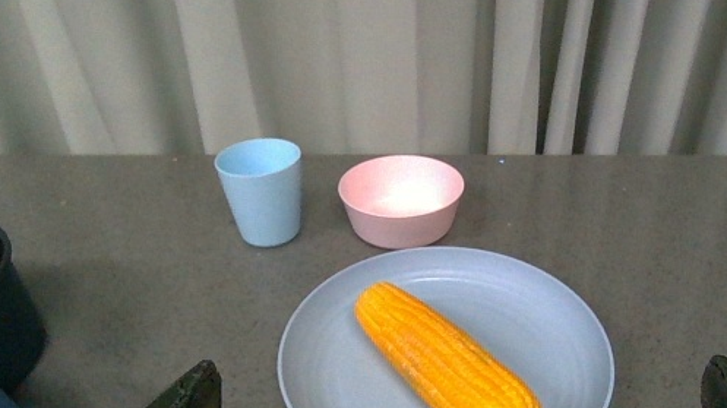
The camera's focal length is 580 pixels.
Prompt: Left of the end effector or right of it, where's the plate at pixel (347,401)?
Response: Left, as far as I can tell.

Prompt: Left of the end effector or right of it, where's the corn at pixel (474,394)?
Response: Right, as far as I can tell.

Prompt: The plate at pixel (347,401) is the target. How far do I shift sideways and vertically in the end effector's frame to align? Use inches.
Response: Move 2.0 inches to the left and 8.3 inches down.

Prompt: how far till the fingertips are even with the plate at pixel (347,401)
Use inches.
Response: 8.0 inches in the pointing direction.

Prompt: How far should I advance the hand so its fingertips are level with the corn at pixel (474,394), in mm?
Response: About 173 millimetres along the axis.

